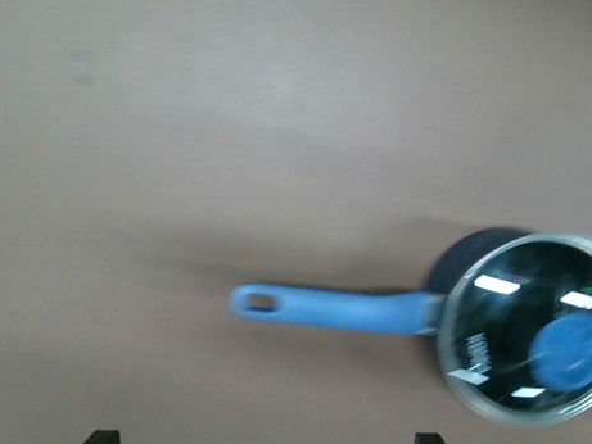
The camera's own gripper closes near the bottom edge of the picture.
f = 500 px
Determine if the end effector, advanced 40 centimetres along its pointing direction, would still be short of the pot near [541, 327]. no
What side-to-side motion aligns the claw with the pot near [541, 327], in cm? Roughly 19.4 centimetres right for the pot near [541, 327].
